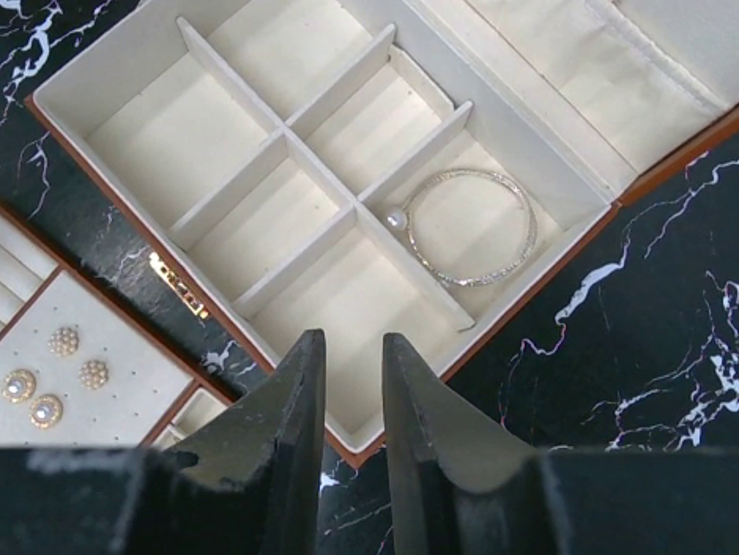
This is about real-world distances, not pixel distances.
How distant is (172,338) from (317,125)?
140 millimetres

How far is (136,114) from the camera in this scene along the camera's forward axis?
1.111 ft

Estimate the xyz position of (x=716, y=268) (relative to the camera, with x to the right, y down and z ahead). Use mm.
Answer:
(196, -5, 349)

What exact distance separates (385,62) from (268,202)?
0.10 meters

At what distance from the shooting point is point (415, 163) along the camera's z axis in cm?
32.4

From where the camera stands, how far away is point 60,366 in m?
0.30

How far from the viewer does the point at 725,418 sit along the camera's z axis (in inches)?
13.33

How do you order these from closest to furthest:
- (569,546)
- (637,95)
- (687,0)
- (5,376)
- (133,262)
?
(569,546)
(687,0)
(637,95)
(5,376)
(133,262)

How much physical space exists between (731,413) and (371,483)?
20.1cm

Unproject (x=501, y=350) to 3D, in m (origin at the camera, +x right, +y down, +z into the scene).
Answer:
(0.072, 0.040, 0.338)

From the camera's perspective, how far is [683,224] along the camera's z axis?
1.155 ft

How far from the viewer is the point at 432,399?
10.0cm

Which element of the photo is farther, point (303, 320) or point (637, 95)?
point (303, 320)

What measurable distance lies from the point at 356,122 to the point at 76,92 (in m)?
0.14

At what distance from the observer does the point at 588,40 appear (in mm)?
264

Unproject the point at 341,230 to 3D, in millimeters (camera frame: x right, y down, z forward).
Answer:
(-15, -24, 323)

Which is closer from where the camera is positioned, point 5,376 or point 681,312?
point 5,376

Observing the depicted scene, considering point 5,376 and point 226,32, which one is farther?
point 226,32

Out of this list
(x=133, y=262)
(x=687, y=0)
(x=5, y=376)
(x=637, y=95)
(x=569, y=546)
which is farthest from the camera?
(x=133, y=262)

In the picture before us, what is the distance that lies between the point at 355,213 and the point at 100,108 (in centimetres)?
14.9

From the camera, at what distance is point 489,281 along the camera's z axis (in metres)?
0.33

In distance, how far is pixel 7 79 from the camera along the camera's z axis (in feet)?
1.13

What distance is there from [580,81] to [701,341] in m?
0.17
